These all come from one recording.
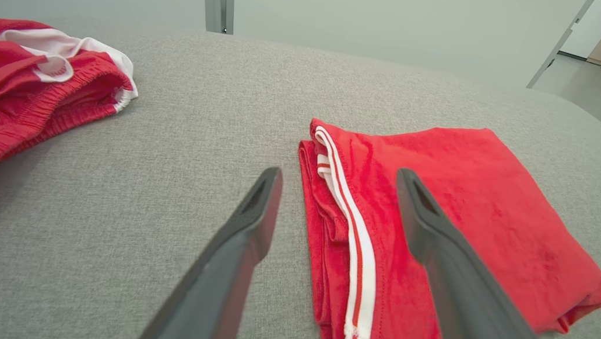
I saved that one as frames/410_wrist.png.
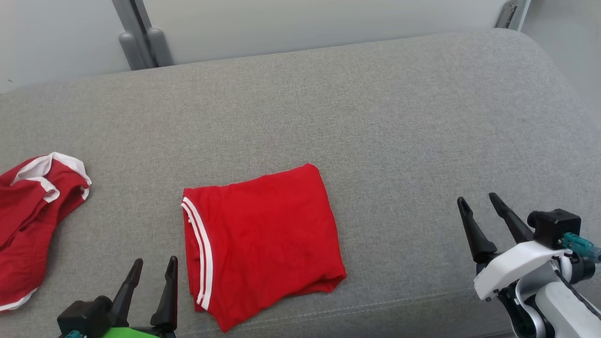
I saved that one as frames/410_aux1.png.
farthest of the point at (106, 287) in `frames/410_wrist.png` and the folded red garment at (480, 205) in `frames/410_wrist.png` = The folded red garment at (480, 205) in `frames/410_wrist.png`
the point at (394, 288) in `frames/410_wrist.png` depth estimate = 17.7 cm
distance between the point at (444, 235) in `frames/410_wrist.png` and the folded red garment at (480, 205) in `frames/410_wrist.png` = 16.8 cm
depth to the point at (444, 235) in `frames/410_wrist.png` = 7.1 cm
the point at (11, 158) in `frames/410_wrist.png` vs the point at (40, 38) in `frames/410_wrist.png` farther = The point at (40, 38) in `frames/410_wrist.png`
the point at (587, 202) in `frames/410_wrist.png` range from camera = 27.8 cm
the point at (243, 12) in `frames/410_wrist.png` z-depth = 68.3 cm
